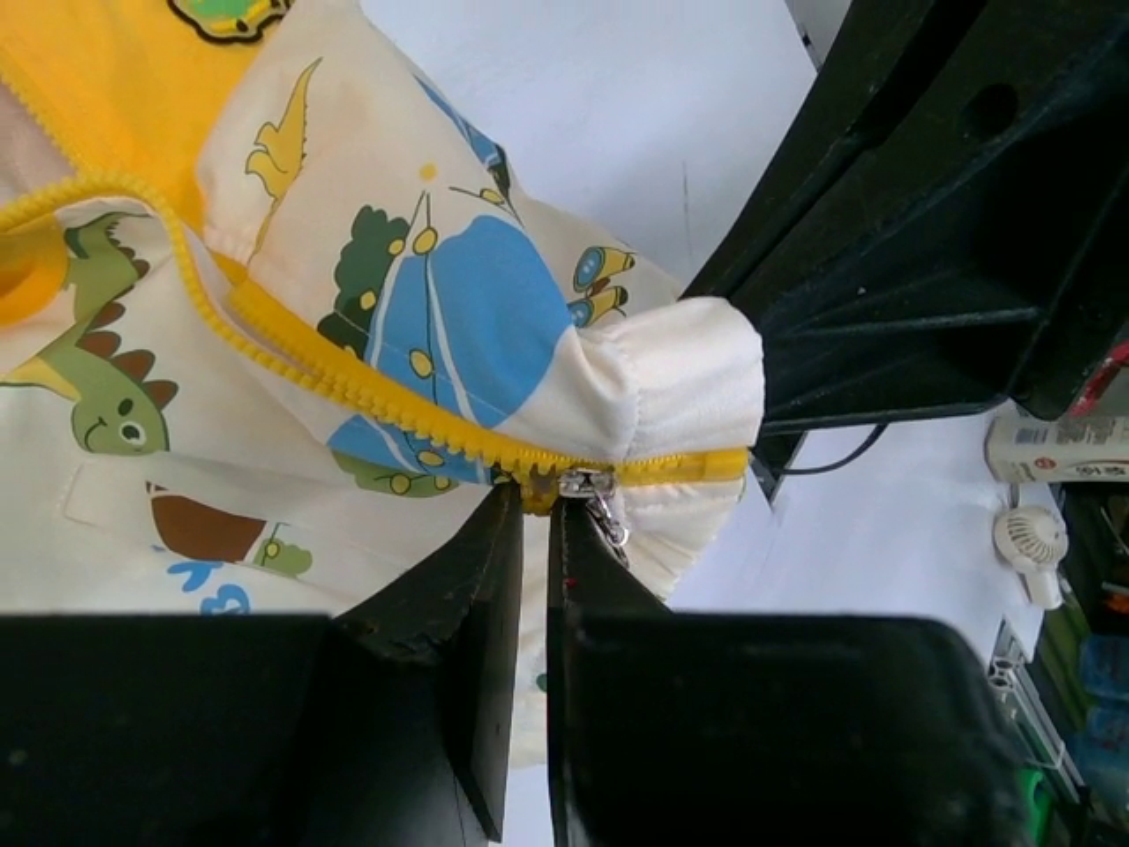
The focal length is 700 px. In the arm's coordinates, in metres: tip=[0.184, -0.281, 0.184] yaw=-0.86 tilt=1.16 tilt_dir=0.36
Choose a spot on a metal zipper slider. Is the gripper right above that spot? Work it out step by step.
Metal zipper slider: pixel (583, 484)
Going straight down, the gripper lands at: (536, 507)
Offset right in the image ≈ -0.005 m, ignoring height (the point only appears right of the landing spot because of the viewpoint)
Offset up in the image ≈ 0.003 m
Image right, in the arm's axes = (cos(yaw), sin(yaw)) = (cos(-0.86), sin(-0.86)) = (0.652, -0.758)
Image up, in the arm's axes = (-sin(yaw), cos(yaw)) = (0.758, 0.652)
Move = offset right × image right + offset up × image up = -0.005 × (0.652, -0.758) + 0.003 × (0.758, 0.652) = (-0.001, 0.006) m
New position = tip + move = (0.184, -0.281) + (-0.001, 0.006) = (0.183, -0.275) m
Length of the move = √((-0.001)² + 0.006²) = 0.006 m
Lined up (within 0.02 m)? 0.006 < 0.02, so yes
